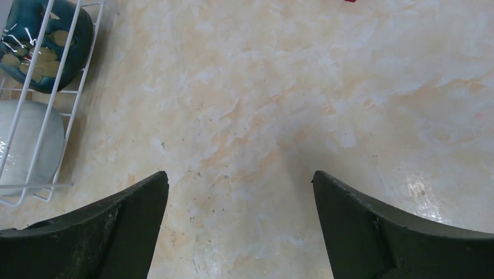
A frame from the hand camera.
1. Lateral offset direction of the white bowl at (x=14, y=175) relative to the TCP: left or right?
Going by the photo, left.
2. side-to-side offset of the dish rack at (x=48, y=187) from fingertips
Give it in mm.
My estimate is 222 millimetres left.
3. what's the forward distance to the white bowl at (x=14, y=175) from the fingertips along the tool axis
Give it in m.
Still 0.060 metres.
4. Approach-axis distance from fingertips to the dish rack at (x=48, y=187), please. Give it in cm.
About 6.3 centimetres.
